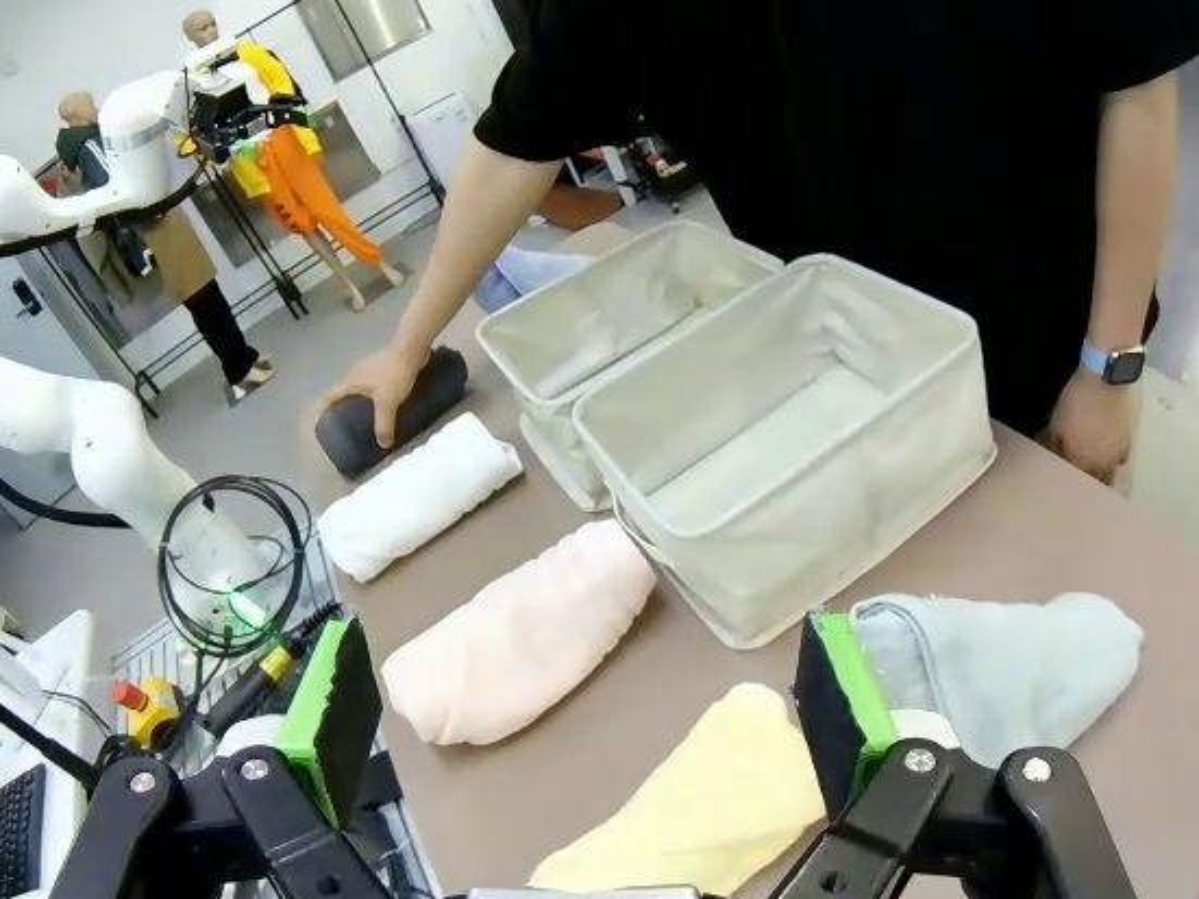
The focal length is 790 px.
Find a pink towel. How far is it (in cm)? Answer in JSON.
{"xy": [484, 675], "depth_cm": 57.6}
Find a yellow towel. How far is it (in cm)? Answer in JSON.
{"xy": [734, 797], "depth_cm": 42.9}
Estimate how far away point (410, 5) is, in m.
4.15
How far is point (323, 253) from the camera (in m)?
3.97
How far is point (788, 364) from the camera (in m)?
0.75
